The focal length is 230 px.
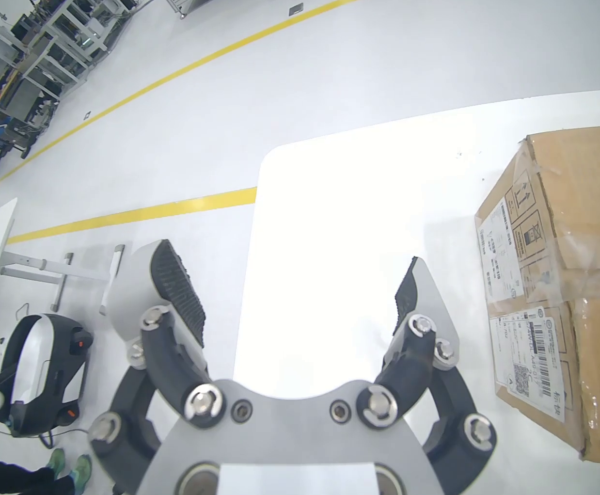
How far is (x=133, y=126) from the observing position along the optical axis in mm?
1979

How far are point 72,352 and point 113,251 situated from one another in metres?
0.681

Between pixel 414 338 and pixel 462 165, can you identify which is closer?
pixel 414 338

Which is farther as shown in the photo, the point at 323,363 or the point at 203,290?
the point at 203,290

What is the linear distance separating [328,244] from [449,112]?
1.010ft

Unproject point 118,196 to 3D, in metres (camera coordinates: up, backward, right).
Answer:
(0.405, -1.749, -1.445)

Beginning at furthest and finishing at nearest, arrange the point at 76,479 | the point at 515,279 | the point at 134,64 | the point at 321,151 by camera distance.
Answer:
the point at 134,64 → the point at 76,479 → the point at 321,151 → the point at 515,279

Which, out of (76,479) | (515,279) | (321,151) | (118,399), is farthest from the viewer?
(76,479)

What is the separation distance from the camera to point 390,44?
4.062 ft

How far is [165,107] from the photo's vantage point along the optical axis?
1.875 m

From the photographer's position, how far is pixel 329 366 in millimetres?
339

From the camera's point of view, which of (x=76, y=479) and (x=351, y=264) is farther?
(x=76, y=479)

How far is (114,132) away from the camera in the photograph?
2.089m

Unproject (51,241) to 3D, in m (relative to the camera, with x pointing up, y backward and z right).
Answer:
(0.059, -1.954, -2.307)

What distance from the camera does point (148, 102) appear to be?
2.005 meters

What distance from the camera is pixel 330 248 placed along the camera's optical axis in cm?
39.2

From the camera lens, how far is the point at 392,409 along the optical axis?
0.057 metres

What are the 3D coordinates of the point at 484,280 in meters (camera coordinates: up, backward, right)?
(-0.044, -0.305, 0.246)

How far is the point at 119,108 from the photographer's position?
7.200ft

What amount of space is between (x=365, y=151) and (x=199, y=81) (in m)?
2.039

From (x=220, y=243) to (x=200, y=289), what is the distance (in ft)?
0.890

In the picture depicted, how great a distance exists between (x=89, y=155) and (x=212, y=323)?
232.1 centimetres

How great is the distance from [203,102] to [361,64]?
1.159 meters
